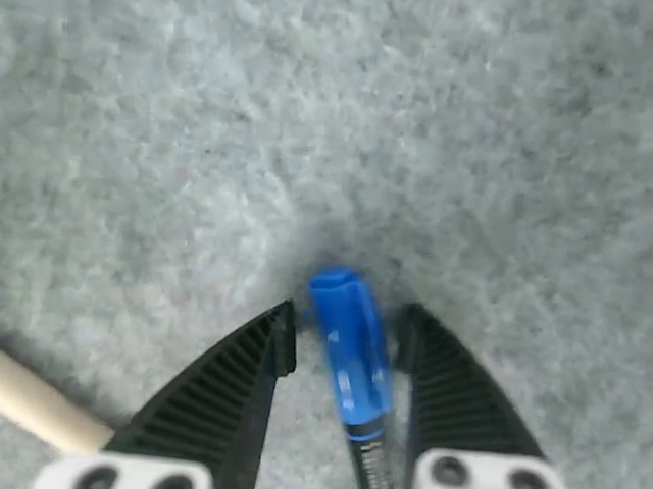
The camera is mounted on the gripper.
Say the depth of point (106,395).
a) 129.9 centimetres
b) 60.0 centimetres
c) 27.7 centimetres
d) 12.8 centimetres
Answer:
d) 12.8 centimetres
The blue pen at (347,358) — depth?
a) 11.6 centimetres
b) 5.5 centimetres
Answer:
a) 11.6 centimetres
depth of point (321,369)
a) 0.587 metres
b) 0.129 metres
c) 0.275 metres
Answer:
b) 0.129 metres
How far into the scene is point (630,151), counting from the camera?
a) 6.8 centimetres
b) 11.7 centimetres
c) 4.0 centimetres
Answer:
b) 11.7 centimetres
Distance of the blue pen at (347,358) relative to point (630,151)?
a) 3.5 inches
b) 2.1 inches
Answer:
a) 3.5 inches
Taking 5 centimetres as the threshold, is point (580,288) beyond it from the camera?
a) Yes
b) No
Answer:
a) Yes
